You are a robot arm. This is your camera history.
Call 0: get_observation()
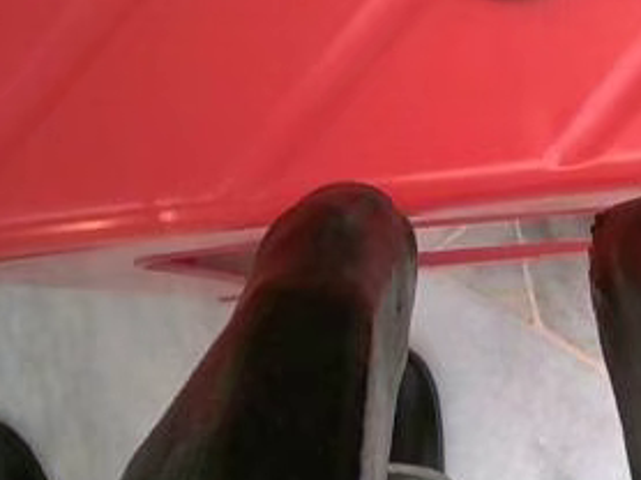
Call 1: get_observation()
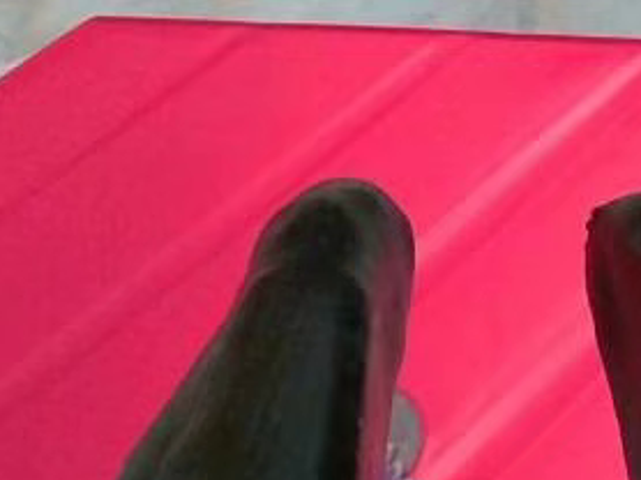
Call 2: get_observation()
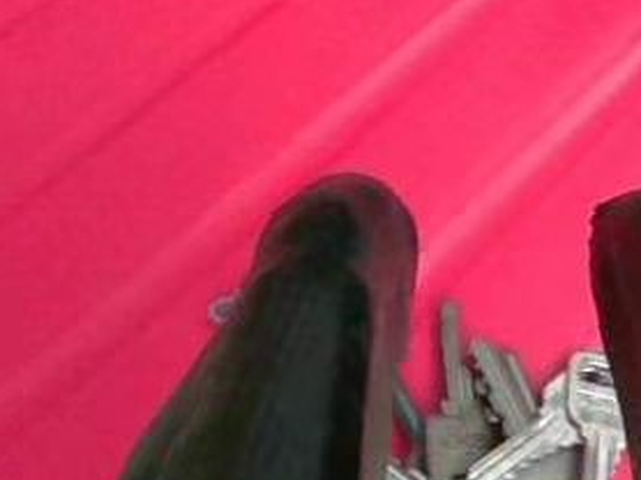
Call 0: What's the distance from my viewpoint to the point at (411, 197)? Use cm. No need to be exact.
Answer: approximately 21 centimeters
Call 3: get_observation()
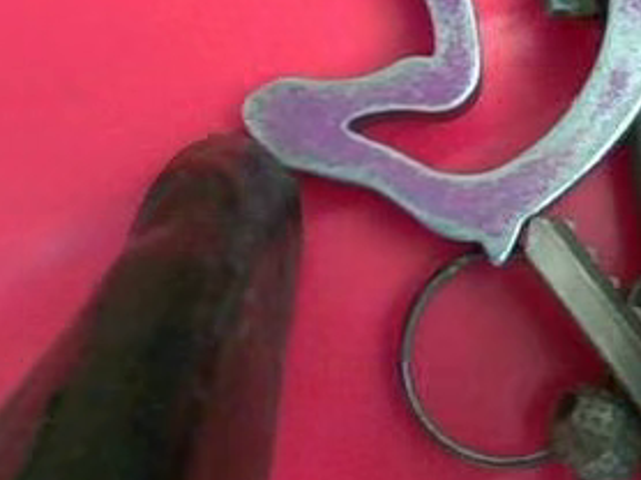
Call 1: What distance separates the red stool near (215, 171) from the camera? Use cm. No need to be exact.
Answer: approximately 30 centimeters
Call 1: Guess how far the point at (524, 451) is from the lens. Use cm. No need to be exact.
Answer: approximately 26 centimeters
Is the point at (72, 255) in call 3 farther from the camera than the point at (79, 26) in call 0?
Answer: no
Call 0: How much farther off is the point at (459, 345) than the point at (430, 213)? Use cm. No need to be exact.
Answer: approximately 43 centimeters
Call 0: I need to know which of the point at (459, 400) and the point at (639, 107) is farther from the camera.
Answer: the point at (459, 400)
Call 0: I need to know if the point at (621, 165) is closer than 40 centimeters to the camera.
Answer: yes
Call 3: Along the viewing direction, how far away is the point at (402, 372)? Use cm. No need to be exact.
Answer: approximately 10 centimeters
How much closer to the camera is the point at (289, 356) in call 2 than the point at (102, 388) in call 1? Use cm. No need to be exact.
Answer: 21 centimeters
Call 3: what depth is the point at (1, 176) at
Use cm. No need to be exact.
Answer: approximately 12 centimeters
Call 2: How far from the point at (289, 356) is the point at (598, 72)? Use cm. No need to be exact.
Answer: approximately 23 centimeters
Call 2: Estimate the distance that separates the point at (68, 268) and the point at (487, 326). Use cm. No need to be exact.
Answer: approximately 12 centimeters
